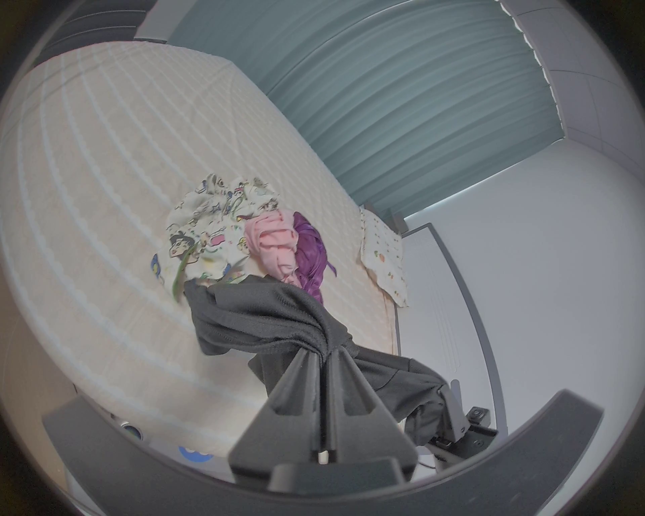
Prompt: distance camera the spot at (x=436, y=323)
A rough figure will do. Say it as you would aloud.
Response: seventy-six centimetres

Prompt: What's the depth of the spot at (x=457, y=386) in this frame? A rough figure will do. Say it as you would aloud.
Response: fifty centimetres

Prompt: At what distance from the camera does the spot at (x=381, y=274) appear? A rough figure will do. Say it as you would aloud.
Response: eighty-eight centimetres

Prompt: How much distance separates the camera from the spot at (x=312, y=264)? A rough figure will do. Say it as you would aloud.
Response: forty-two centimetres

Prompt: How far is the spot at (x=345, y=145) from me, looking through this camera? A rough figure will do. Say it as you would aloud.
Response: one hundred thirty-three centimetres

Prompt: Find the depth of the spot at (x=447, y=181). A rough figure will do. Say it as you would aloud.
Response: one hundred thirty-three centimetres

